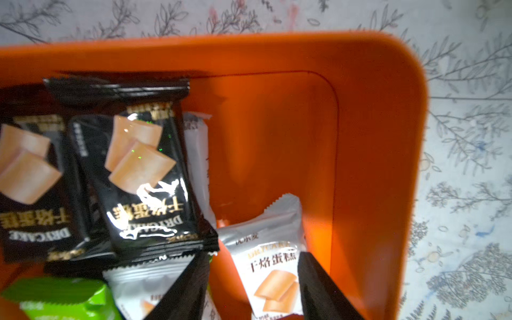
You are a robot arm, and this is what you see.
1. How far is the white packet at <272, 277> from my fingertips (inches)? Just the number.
1
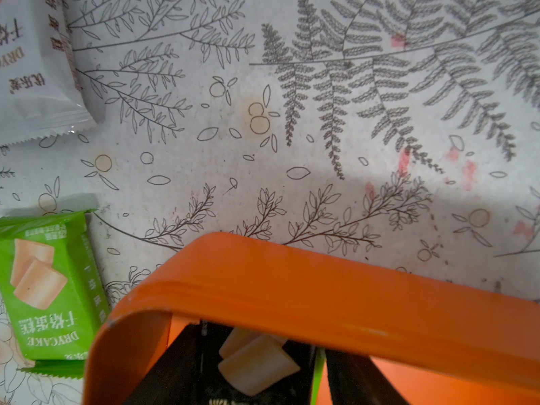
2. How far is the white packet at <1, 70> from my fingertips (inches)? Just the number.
6
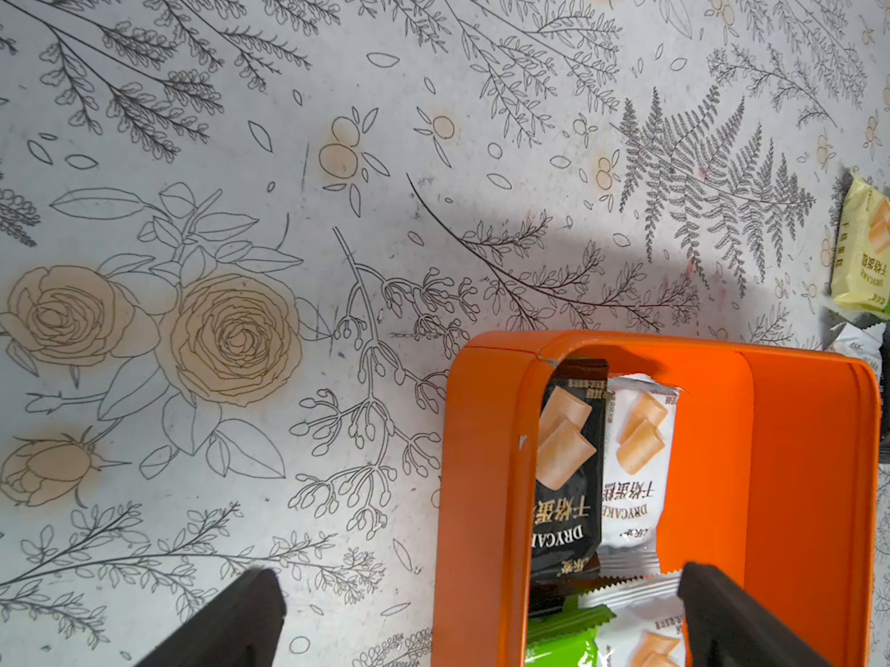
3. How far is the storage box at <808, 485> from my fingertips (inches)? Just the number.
8
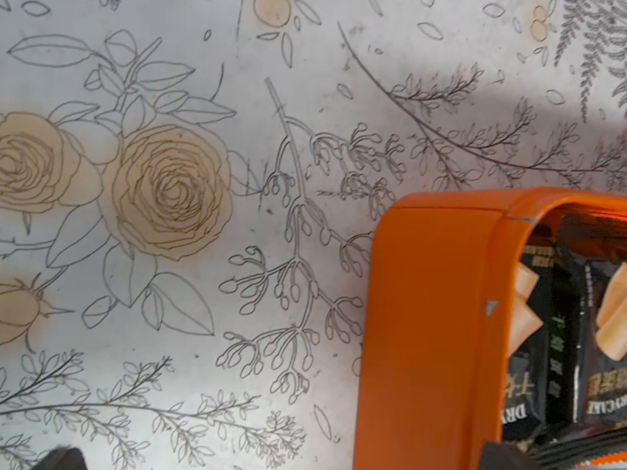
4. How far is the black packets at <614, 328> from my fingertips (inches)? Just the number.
5
